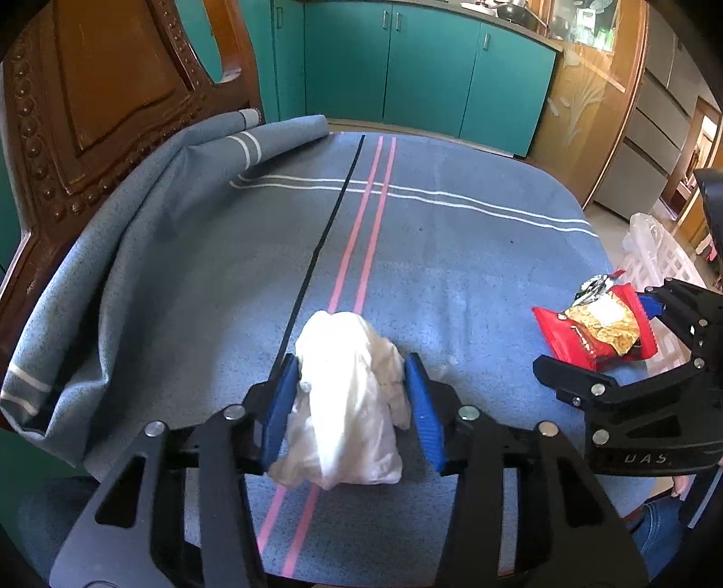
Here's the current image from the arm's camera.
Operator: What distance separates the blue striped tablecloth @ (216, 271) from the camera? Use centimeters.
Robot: 17.2 centimeters
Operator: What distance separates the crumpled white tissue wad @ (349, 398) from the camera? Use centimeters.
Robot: 9.2 centimeters
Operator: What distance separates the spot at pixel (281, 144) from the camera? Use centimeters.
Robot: 23.2 centimeters
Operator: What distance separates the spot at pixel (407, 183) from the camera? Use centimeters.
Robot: 23.5 centimeters
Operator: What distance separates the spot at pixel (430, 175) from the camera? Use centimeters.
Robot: 24.2 centimeters
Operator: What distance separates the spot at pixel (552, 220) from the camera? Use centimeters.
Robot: 21.1 centimeters
